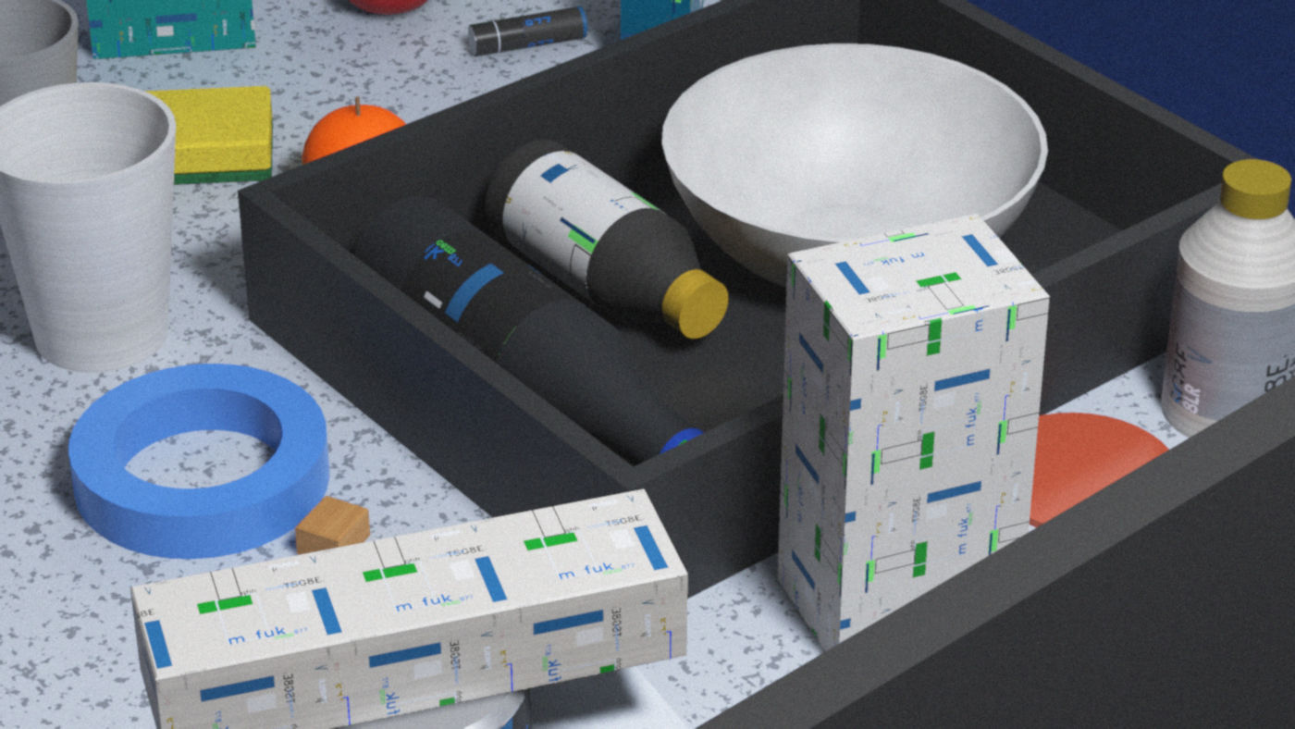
<question>Need depth of the box at (414, 620) from the camera. Use meters. Round it.</question>
<answer>1.0 m.</answer>
<question>Need depth of the cup at (92, 226) from the camera. Use meters. Round it.</question>
<answer>1.4 m.</answer>
<question>Need depth of pixel (313, 546) from the camera. Use meters. Round it.</question>
<answer>1.4 m.</answer>
<question>Need depth of pixel (1213, 19) from the camera. Use meters. Round it.</question>
<answer>3.0 m.</answer>
<question>Need depth of pixel (214, 605) from the camera. Use meters. Round it.</question>
<answer>1.0 m.</answer>
<question>Need depth of pixel (756, 401) from the camera. Use meters. Round it.</question>
<answer>1.5 m.</answer>
<question>How far is it from pixel (882, 587) over to pixel (756, 401) (meters)? Round it.</question>
<answer>0.2 m.</answer>
